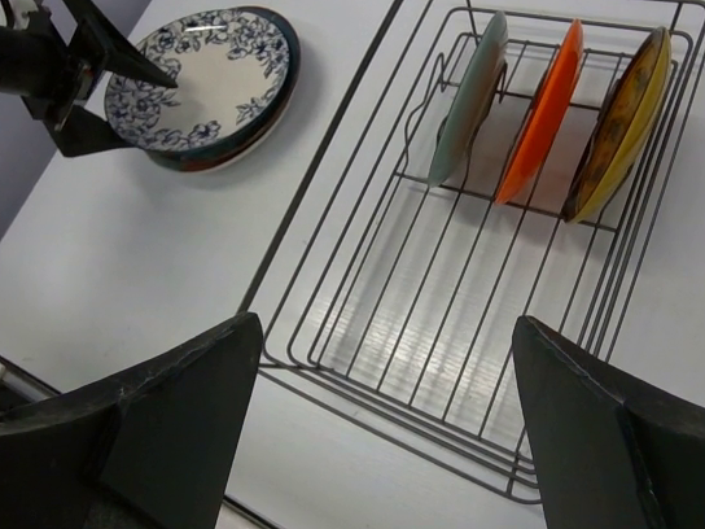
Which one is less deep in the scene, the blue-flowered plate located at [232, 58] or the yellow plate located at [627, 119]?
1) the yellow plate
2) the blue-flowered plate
1) the yellow plate
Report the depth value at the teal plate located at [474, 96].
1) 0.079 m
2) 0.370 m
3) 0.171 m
2) 0.370 m
